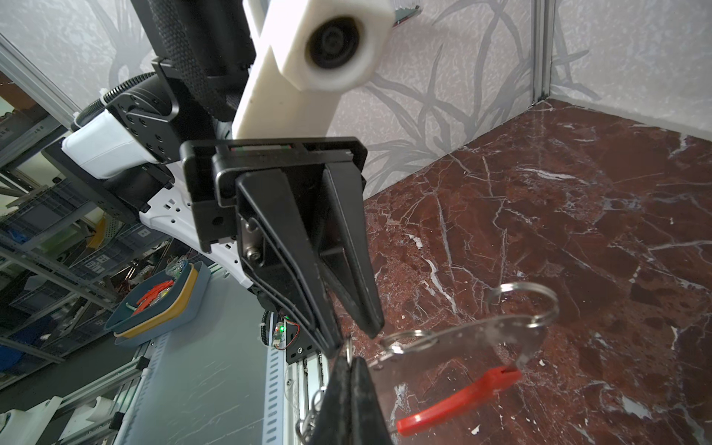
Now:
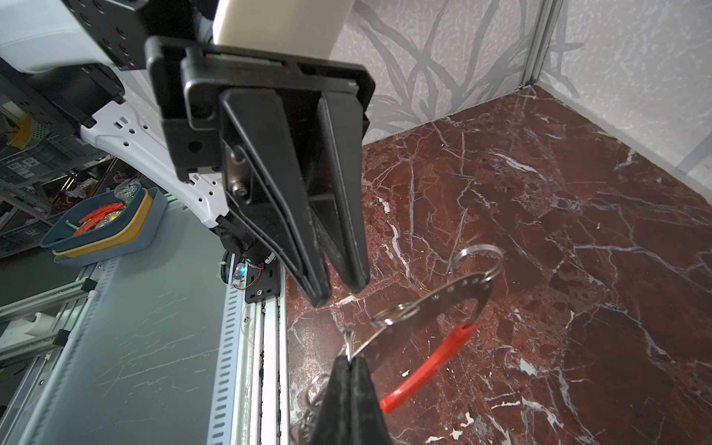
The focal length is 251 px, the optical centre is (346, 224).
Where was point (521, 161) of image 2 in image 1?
[555, 171]
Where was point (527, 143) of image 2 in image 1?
[555, 152]
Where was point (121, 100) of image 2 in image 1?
[170, 186]
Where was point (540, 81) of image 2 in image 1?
[553, 94]
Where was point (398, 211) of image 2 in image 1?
[432, 244]
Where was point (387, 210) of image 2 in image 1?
[420, 246]
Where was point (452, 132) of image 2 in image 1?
[473, 159]
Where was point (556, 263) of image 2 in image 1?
[631, 271]
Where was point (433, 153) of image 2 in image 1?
[457, 182]
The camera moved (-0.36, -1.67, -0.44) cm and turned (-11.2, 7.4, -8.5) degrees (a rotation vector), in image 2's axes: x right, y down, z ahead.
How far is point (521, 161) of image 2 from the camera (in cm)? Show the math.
Match in image 1: (555, 171)
Lens distortion: small
Without the rotation = (555, 171) rotated by (11.2, -7.4, 8.5) degrees = (522, 153)
Disparity in y = 153 - 161 = -8 px, too small to triangulate
Depth by eye ≈ 52.1 cm
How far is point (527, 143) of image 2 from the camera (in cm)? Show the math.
Match in image 1: (555, 152)
Lens distortion: small
Without the rotation = (555, 152) rotated by (11.2, -7.4, 8.5) degrees = (527, 135)
Disparity in y = 135 - 143 = -8 px, too small to triangulate
Depth by eye ≈ 54.5 cm
